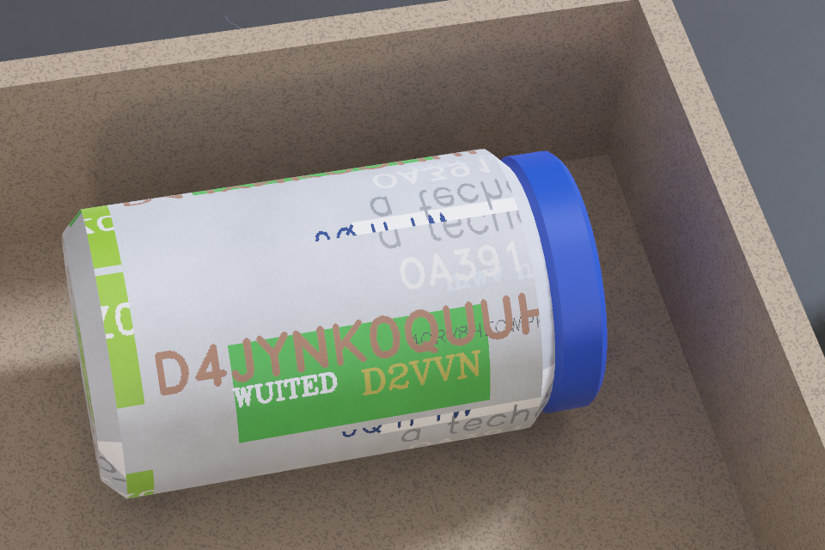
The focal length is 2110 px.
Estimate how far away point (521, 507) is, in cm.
60.8
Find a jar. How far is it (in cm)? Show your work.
Position in the image: (333, 316)
Endpoints: (79, 358), (600, 271)
Size in the image = sqrt((600 - 79)**2 + (358 - 271)**2) = 528 px
Actual size ~ 14.1 cm
Distance from the camera = focal length * actual size / size in the image = 2110 * 14.1 / 528 = 56.3 cm
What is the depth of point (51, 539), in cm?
59.4
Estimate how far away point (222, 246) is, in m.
0.558
